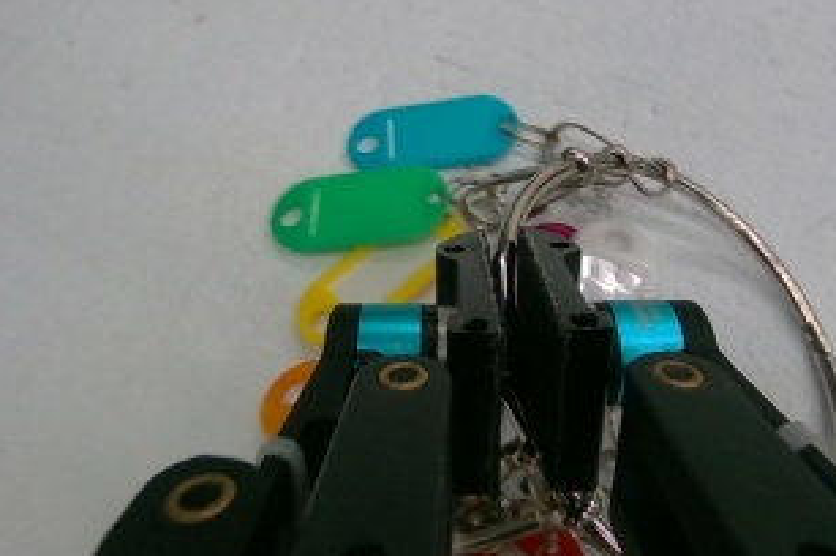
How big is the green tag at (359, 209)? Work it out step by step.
Actual size ≈ 4.7 cm
Edge pixels: (269, 221), (448, 199)
Size in pixels = √((448 − 269)² + (221 − 199)²) = 180 px
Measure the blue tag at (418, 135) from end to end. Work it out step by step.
Actual size ≈ 4.6 cm
Edge pixels: (349, 143), (514, 126)
Size in pixels = √((514 − 349)² + (143 − 126)²) = 166 px
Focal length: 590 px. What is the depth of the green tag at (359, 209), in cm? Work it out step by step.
Distance from the camera = focal length × actual size / size in pixels = 590 × 4.7 / 180 = 15.4 cm
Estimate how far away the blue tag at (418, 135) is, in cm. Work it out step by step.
Distance from the camera = focal length × actual size / size in pixels = 590 × 4.6 / 166 = 16.3 cm
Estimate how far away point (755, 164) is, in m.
0.15
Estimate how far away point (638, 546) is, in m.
0.07
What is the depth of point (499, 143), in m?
0.16
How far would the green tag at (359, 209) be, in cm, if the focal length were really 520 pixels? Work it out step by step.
Distance from the camera = focal length × actual size / size in pixels = 520 × 4.7 / 180 = 13.6 cm
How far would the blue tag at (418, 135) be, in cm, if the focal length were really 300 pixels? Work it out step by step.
Distance from the camera = focal length × actual size / size in pixels = 300 × 4.6 / 166 = 8.3 cm
